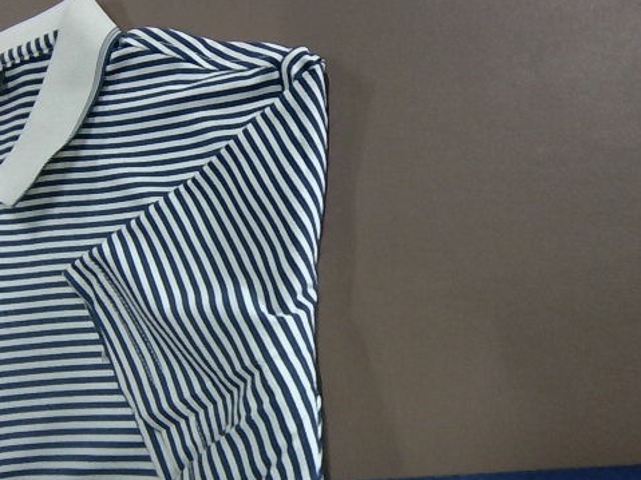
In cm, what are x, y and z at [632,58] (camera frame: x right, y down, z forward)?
(13.0, -7.6, 24.7)

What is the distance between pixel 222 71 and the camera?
318mm

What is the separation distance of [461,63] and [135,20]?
7.59 inches

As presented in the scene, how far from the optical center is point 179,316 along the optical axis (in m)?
0.295

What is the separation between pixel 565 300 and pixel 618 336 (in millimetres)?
23

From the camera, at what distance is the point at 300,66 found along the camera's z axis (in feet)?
0.958

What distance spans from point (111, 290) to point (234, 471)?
11.3 centimetres

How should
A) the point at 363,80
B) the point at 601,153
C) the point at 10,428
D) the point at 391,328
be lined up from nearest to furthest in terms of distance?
the point at 601,153 → the point at 391,328 → the point at 363,80 → the point at 10,428

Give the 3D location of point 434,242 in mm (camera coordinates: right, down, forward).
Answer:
(50, 1, 269)

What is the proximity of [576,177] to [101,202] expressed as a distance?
0.785 feet

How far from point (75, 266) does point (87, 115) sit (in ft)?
0.278

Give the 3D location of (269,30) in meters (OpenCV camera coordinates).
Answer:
(-0.027, -0.110, 0.319)

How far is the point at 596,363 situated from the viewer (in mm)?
237

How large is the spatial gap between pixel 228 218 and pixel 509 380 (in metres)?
0.150

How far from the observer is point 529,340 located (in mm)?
248

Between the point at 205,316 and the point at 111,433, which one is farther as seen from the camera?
the point at 111,433

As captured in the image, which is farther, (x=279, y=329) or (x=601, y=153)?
(x=279, y=329)

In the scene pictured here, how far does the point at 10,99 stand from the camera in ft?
1.233

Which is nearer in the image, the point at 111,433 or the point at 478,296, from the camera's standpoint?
the point at 478,296

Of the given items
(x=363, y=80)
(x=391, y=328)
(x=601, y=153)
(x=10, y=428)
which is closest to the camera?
(x=601, y=153)

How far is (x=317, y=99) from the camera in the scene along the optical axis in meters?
0.288

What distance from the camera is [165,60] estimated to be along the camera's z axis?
0.329 metres

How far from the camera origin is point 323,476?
273mm
